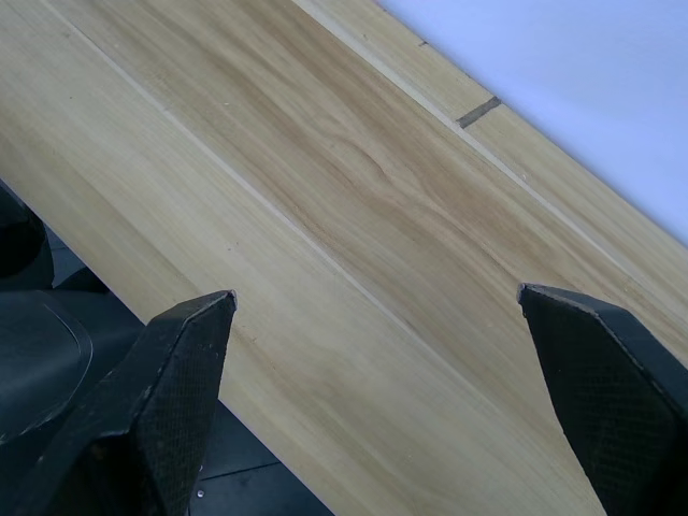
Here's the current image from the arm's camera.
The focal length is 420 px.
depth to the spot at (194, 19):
30 cm
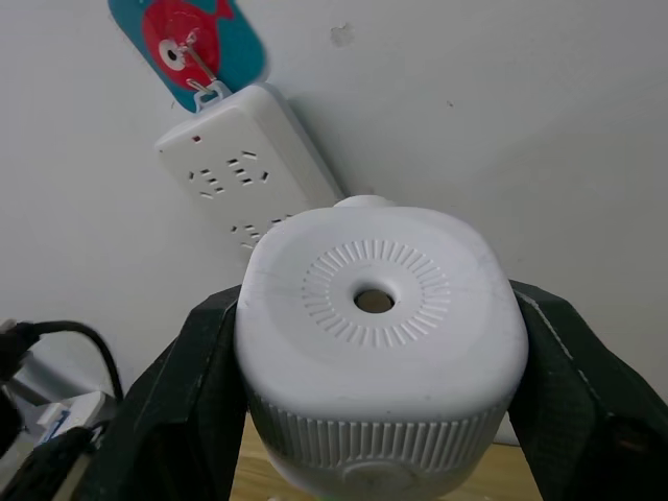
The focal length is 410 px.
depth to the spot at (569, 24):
18 cm
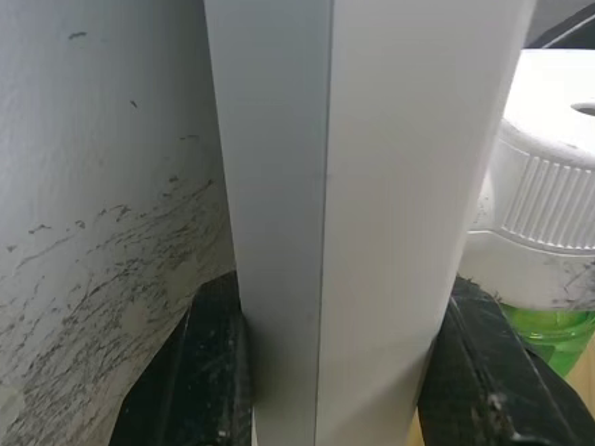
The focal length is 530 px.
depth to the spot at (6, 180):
7 cm
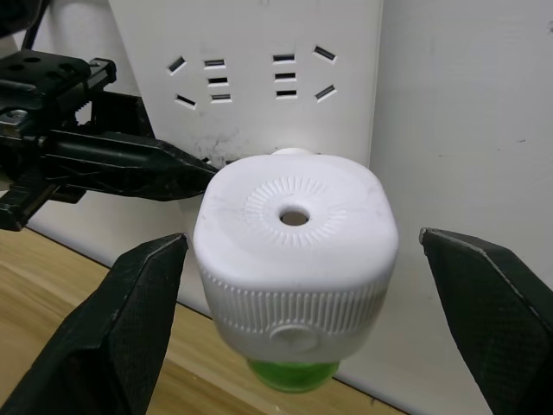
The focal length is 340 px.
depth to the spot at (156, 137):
14 cm
